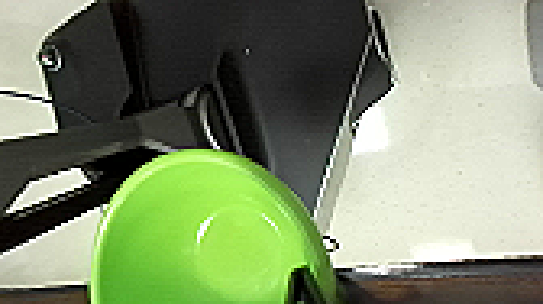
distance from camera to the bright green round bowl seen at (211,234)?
17.9 centimeters

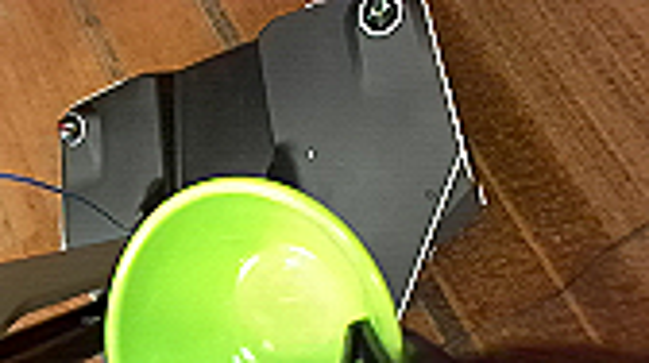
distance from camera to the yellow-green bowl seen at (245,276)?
16.4 centimeters

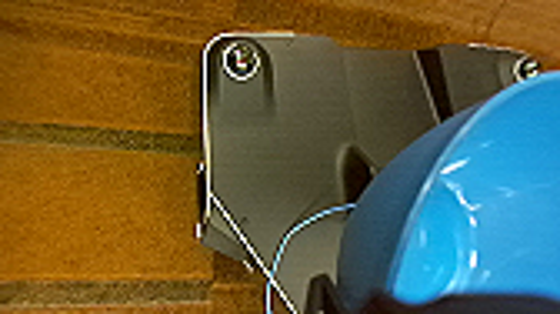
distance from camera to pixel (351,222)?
14.9 centimeters

